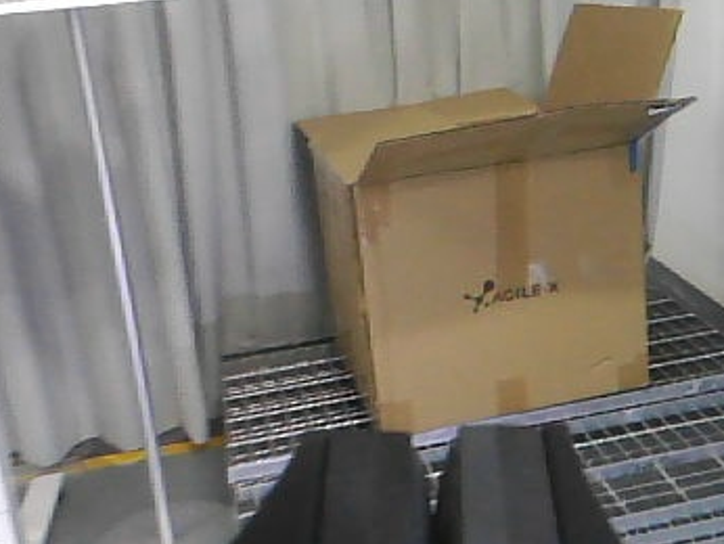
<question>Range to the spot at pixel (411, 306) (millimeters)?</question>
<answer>It's 1627 millimeters away.</answer>
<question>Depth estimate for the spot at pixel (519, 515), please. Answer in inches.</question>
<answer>About 3.8 inches.</answer>
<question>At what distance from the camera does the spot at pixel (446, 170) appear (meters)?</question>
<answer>Its depth is about 1.567 meters.</answer>
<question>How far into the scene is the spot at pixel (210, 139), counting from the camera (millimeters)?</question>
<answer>2109 millimeters or so.</answer>
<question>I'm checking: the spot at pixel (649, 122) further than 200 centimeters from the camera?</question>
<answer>no</answer>
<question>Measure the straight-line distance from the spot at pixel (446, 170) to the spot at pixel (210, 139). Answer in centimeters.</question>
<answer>Around 70.5 centimeters.</answer>
